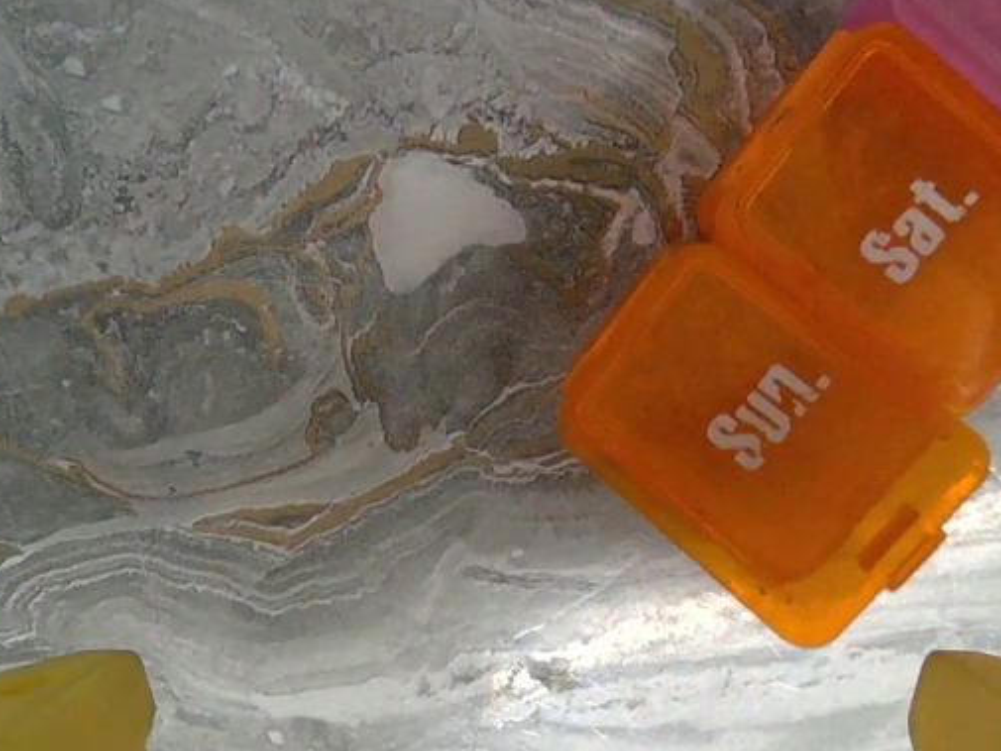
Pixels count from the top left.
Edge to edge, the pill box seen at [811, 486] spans 3.0 centimeters.
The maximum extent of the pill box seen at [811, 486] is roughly 4.8 centimeters.
